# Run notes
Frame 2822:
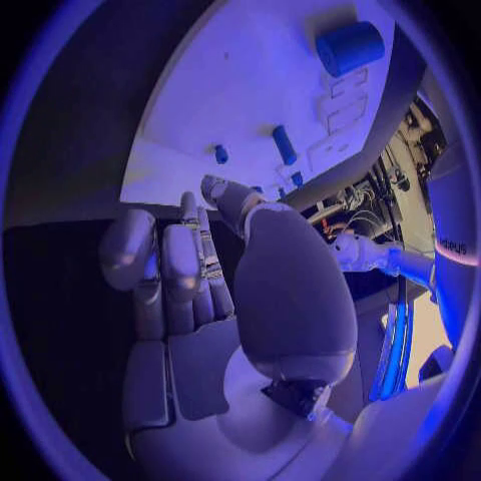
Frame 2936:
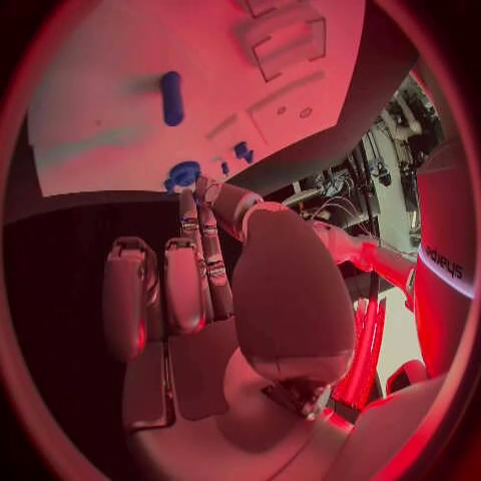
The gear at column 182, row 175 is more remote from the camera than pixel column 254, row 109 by 7 centimetres.
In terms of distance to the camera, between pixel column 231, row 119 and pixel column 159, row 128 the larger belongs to pixel column 231, row 119.
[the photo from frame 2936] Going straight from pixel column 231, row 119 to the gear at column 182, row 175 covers 12 centimetres.
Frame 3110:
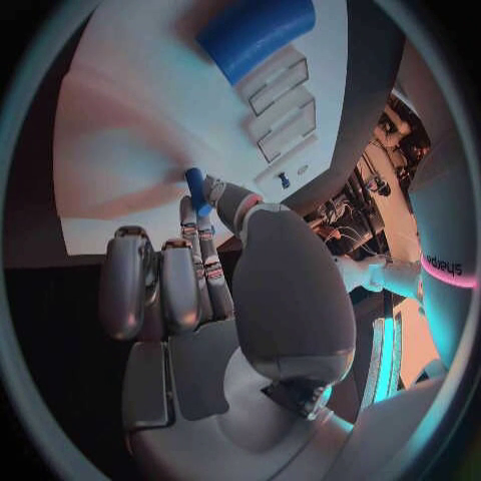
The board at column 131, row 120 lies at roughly 6 centimetres from the camera.
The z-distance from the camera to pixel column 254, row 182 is 20 centimetres.
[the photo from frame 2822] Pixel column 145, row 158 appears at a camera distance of 12 centimetres.
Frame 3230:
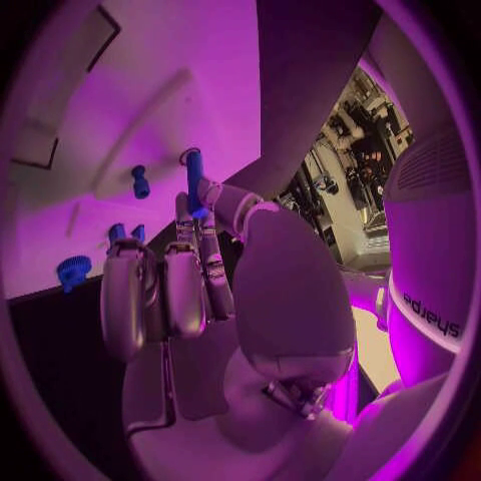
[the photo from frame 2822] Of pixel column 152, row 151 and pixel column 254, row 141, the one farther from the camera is pixel column 254, row 141.
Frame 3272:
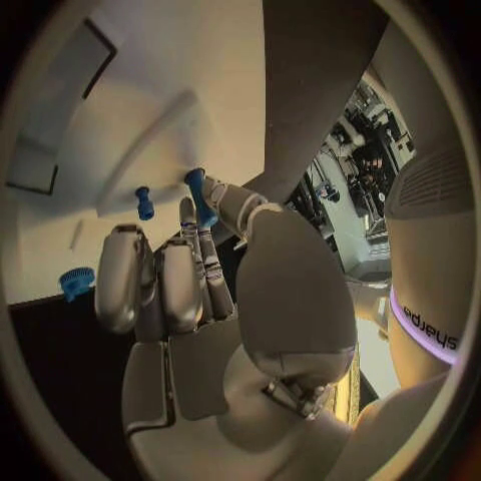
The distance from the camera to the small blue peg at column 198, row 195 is 12 centimetres.
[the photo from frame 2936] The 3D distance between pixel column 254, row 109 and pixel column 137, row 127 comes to 14 centimetres.
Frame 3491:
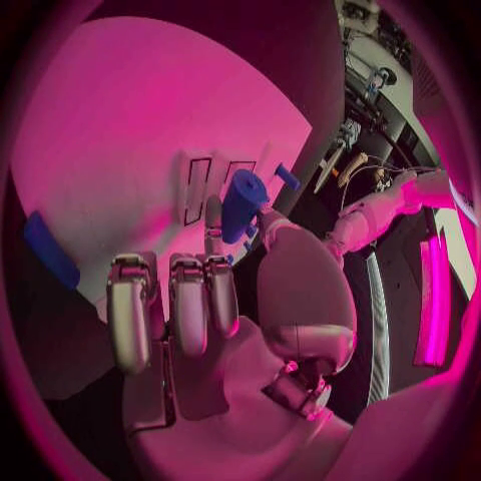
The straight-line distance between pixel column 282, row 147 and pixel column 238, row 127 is 11 centimetres.
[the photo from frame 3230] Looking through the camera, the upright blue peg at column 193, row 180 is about 11 centimetres away.
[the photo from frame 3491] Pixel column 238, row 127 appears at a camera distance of 11 centimetres.
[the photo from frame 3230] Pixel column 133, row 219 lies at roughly 14 centimetres from the camera.
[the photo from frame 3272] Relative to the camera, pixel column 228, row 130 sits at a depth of 10 centimetres.
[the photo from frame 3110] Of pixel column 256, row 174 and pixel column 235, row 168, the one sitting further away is pixel column 256, row 174.
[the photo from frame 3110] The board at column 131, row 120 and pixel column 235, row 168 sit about 12 centimetres from each other.
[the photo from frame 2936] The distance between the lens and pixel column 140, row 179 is 19 centimetres.
